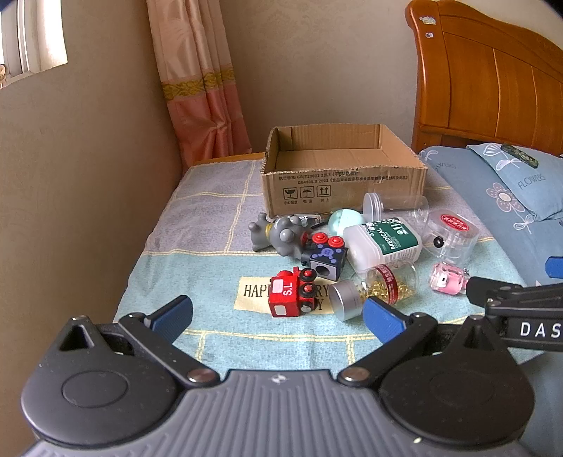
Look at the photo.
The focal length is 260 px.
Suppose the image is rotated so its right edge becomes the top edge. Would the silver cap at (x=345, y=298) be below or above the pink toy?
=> Below
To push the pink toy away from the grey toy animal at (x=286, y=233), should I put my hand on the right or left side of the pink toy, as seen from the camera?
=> Left
